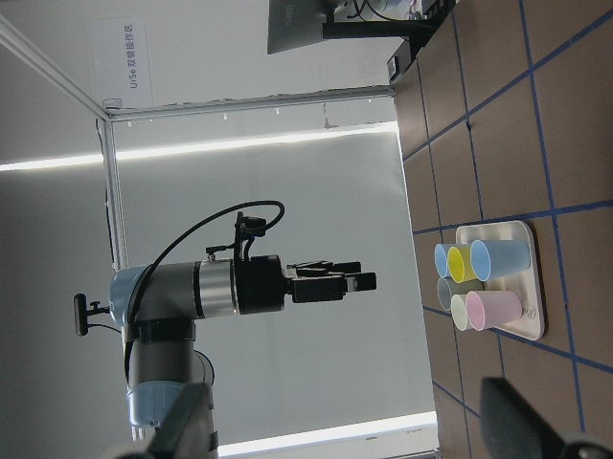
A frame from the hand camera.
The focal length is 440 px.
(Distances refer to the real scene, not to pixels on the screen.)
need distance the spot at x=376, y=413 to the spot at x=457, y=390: Around 1.49 m, point to point.
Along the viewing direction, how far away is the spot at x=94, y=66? 2.59 m from the camera.
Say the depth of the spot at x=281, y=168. 2.62 m or so.
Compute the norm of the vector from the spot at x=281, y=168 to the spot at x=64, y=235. Straight line: 1.28 m.
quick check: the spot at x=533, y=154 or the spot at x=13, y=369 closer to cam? The spot at x=533, y=154 is nearer the lens.
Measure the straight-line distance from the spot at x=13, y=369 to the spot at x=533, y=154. Best guess: 2.80 m.
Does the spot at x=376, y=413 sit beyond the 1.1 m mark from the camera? yep
